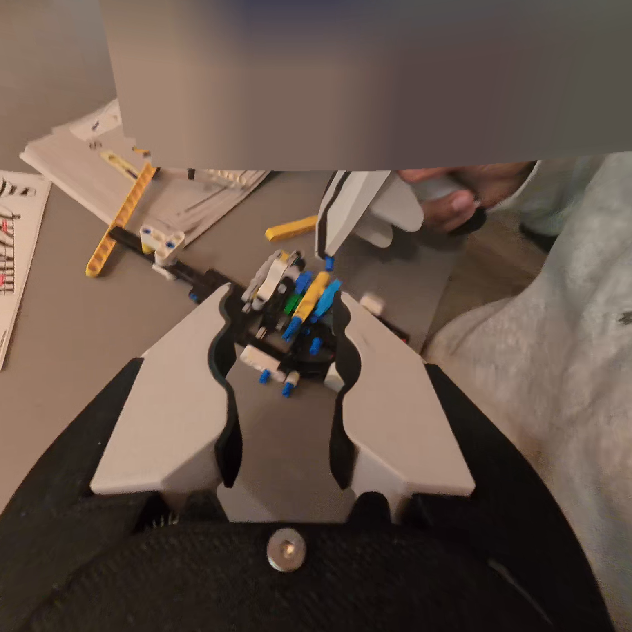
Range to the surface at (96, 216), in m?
0.220
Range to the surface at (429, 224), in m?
0.267
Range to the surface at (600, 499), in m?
0.151
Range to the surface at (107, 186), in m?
0.234
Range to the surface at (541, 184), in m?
0.263
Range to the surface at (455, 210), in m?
0.250
